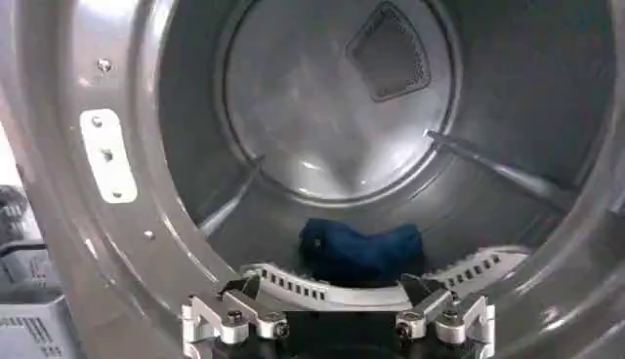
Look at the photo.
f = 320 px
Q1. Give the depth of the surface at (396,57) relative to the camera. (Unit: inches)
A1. 10.3 inches

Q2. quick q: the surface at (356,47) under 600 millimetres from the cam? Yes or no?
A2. yes

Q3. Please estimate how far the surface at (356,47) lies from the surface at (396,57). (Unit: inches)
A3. 1.3 inches

